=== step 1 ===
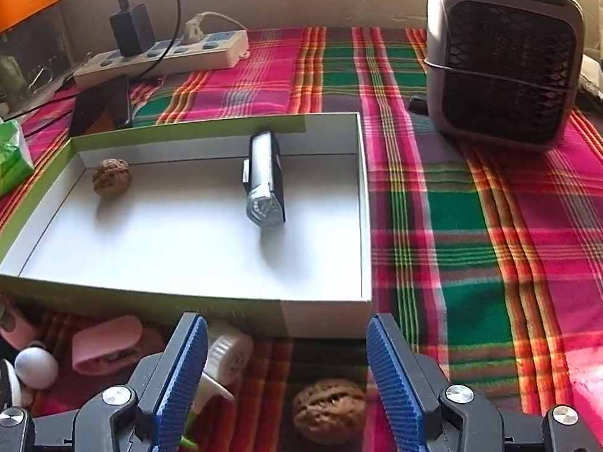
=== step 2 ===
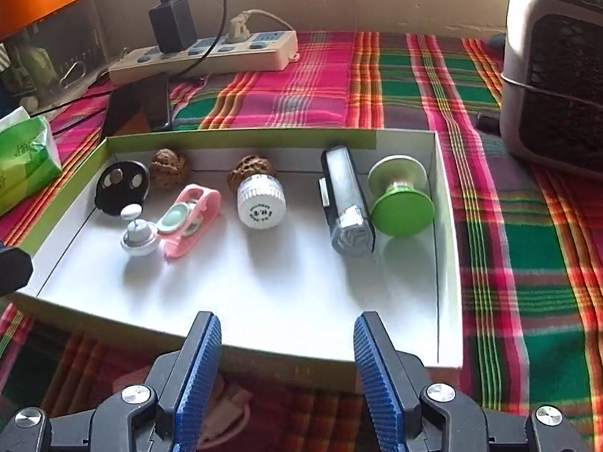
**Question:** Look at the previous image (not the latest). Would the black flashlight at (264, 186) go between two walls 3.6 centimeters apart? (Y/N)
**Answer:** Y

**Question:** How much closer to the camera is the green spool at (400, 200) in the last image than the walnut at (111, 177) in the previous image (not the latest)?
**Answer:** 7.4 centimeters

